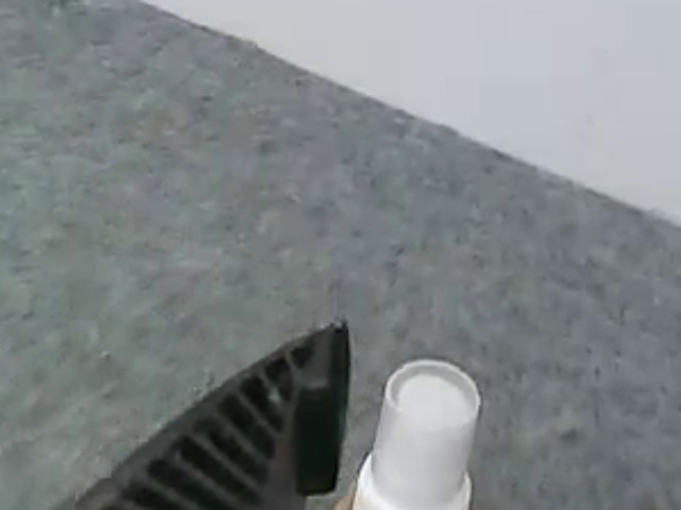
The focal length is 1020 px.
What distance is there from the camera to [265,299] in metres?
0.454

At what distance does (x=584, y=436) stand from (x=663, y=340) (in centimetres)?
6.8

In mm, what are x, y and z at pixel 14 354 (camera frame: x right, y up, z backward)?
(-124, -37, -421)

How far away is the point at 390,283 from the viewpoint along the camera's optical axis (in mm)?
466

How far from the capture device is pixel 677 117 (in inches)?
18.48

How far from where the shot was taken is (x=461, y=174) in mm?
517

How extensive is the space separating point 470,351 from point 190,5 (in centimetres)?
26.2

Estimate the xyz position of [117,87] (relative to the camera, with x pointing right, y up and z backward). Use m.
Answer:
(-0.111, 0.085, -0.527)

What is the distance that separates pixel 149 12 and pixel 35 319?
0.210 metres

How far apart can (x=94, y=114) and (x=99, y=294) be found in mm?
111

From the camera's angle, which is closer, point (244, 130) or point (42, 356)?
point (42, 356)

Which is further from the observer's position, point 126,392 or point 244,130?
point 244,130

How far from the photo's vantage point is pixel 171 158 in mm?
500

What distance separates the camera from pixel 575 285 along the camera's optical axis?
0.481m

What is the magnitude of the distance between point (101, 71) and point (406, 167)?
16.3 centimetres

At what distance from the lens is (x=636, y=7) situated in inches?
17.29

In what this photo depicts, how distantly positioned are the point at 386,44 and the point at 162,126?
0.119m

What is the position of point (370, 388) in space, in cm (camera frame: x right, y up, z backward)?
(1.3, -5.4, -43.0)

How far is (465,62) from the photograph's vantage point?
509 millimetres

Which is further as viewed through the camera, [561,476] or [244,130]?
[244,130]

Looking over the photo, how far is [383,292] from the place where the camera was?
0.463 metres
